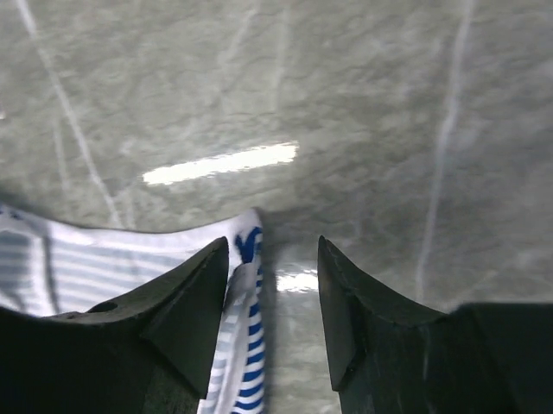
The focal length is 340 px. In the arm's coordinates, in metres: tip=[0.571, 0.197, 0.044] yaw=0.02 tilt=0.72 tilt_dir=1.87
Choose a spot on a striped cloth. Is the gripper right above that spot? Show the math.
Striped cloth: pixel (60, 267)
Spot straight below the gripper: (284, 233)
Gap right in the picture ≈ -0.141 m
Gap up in the picture ≈ -0.031 m
Picture right, in the arm's axes = (cos(yaw), sin(yaw)) = (cos(0.02), sin(0.02)) = (1.000, 0.020)
Picture up, in the arm's axes = (-sin(yaw), cos(yaw)) = (-0.020, 1.000)
Move = gap right × picture right + gap up × picture up = -0.141 × (1.000, 0.020) + (-0.031) × (-0.020, 1.000) = (-0.140, -0.034) m
Goal = tip + move = (0.571, 0.197) + (-0.140, -0.034) = (0.431, 0.163) m
Distance to move = √((-0.140)² + (-0.034)²) = 0.144 m
Lined up (within 0.02 m)? 0.144 ≥ 0.02, so no
